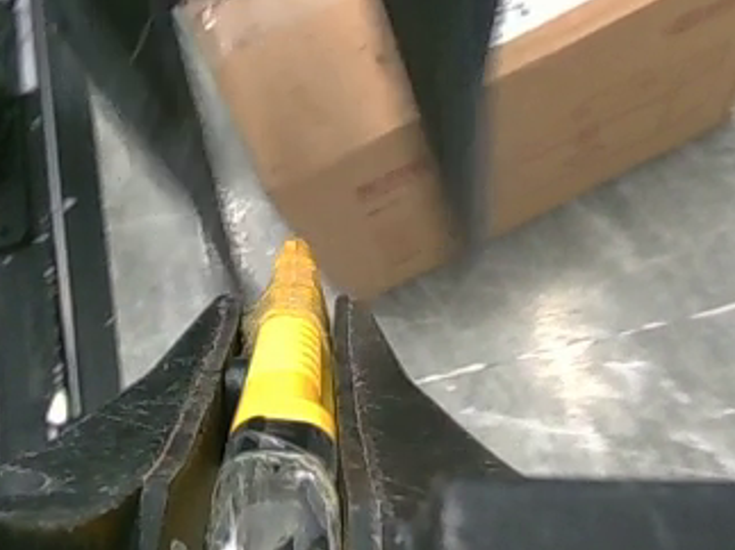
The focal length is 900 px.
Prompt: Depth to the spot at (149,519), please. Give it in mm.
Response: It's roughly 67 millimetres from the lens.

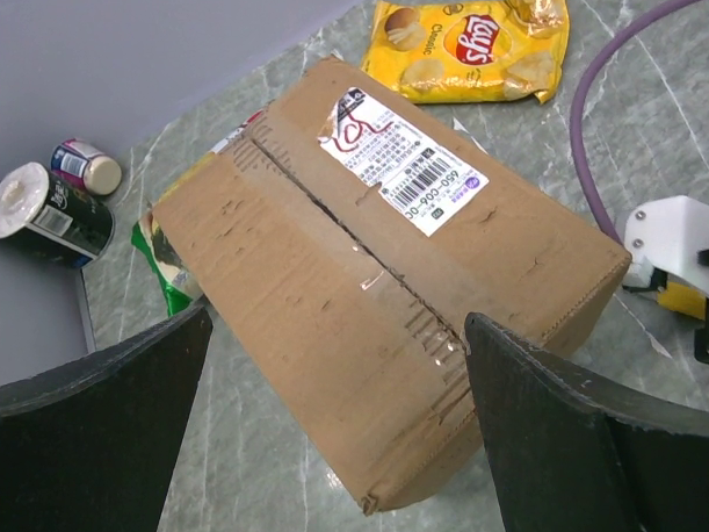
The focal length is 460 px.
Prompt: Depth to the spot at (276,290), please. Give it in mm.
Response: It's roughly 273 millimetres from the lens.

